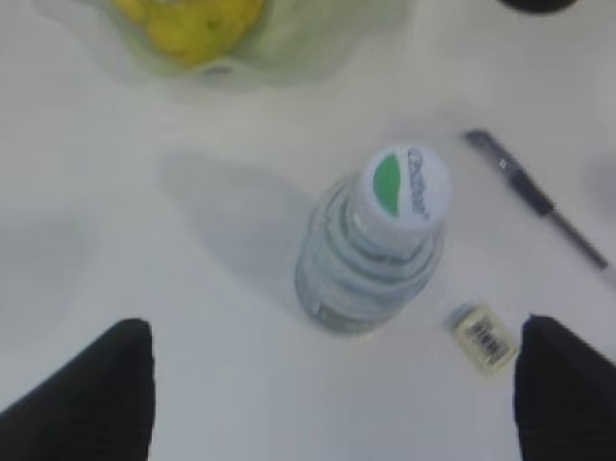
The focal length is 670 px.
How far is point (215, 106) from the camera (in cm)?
41.0
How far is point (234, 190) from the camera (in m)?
0.39
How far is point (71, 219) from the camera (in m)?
0.38
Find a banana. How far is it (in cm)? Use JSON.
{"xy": [196, 28], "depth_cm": 35.6}
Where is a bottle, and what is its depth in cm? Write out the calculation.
Location: (370, 256)
Edges: (311, 219), (440, 257)
Apparent size = √((440 - 311)² + (257 - 219)²) = 134 px
Actual size ≈ 5.3 cm
Distance from the camera = focal length × actual size / apparent size = 670 × 5.3 / 134 = 26.5 cm
